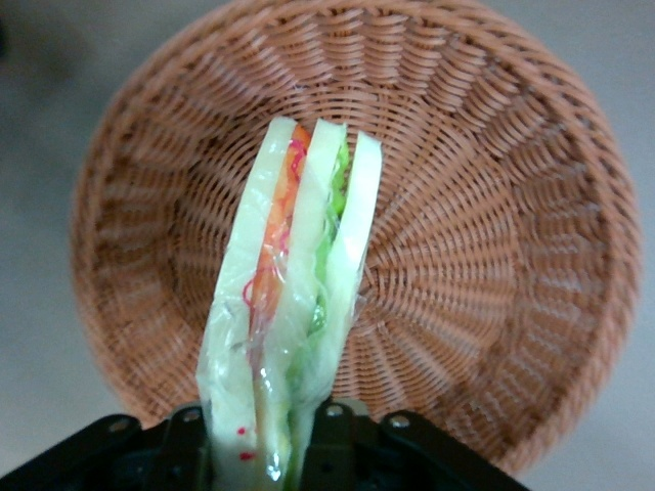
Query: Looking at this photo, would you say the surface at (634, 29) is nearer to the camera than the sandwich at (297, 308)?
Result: No
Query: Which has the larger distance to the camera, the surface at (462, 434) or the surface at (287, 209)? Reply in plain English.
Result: The surface at (462, 434) sits farther back.
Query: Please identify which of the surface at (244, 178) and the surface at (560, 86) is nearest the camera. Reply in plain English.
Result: The surface at (560, 86) is nearer.
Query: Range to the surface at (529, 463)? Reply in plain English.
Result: The surface at (529, 463) sits about 0.218 meters away.
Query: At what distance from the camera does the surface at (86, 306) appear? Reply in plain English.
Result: 0.217 meters.
